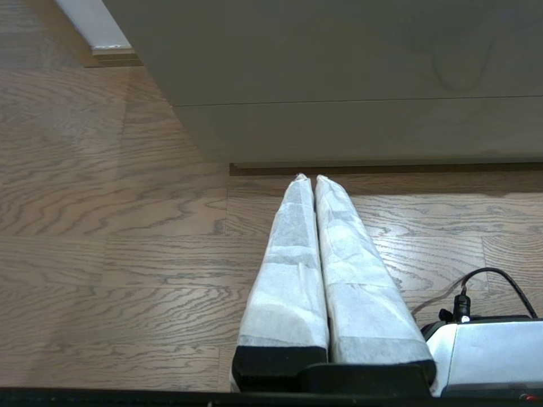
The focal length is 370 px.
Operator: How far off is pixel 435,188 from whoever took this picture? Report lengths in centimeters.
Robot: 90.9
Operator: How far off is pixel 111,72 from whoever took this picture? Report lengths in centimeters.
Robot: 109.8
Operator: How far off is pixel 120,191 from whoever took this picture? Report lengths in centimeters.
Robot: 97.9
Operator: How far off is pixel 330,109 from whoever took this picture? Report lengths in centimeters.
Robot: 63.6
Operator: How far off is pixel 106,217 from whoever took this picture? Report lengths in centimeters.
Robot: 96.1
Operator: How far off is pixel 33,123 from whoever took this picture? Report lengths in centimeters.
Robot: 106.6
